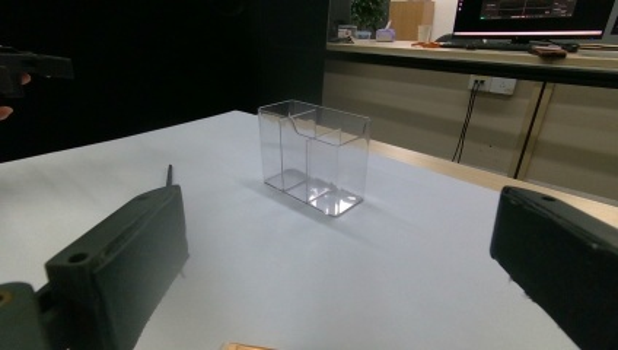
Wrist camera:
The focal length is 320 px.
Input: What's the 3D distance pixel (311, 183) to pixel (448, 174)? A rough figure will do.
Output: 25 centimeters
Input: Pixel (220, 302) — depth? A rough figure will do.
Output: 24 centimeters
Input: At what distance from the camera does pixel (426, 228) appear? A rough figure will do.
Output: 33 centimeters
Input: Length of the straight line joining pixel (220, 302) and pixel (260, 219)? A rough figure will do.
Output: 12 centimeters
